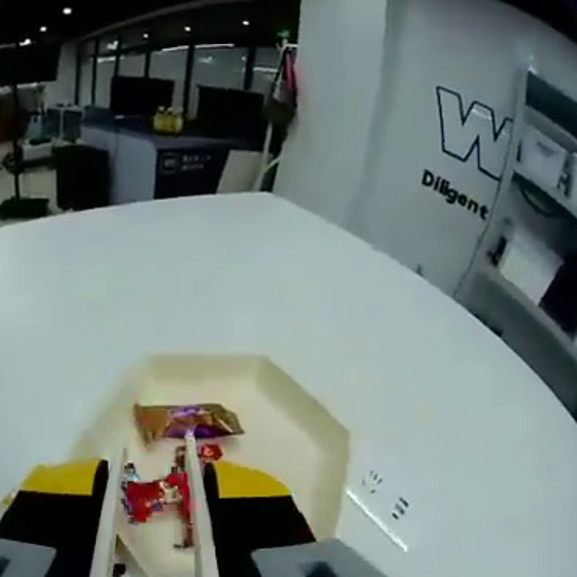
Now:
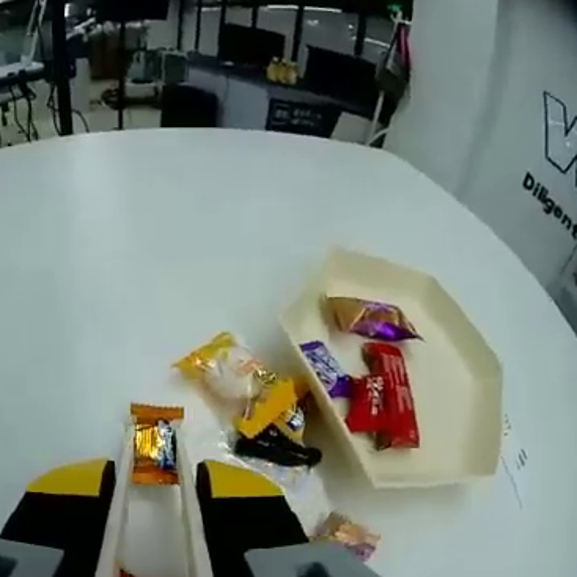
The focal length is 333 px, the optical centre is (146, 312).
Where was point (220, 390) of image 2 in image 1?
hidden
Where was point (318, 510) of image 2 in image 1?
out of view
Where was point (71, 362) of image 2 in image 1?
out of view
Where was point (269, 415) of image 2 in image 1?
hidden
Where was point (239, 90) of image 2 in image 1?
[128, 145]
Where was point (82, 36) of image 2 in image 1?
out of view
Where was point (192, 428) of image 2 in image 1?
hidden
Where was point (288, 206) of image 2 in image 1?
[128, 300]
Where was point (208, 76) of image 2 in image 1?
[99, 133]
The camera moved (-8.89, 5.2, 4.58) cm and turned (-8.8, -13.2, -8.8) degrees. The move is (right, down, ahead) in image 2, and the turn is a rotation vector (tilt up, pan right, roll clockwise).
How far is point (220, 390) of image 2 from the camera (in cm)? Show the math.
Same point in image 1: hidden, so can't triangulate
Estimated depth: about 17.3 cm
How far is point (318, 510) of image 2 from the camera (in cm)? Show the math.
Same point in image 1: out of view, so can't triangulate
Estimated depth: about 13.7 cm
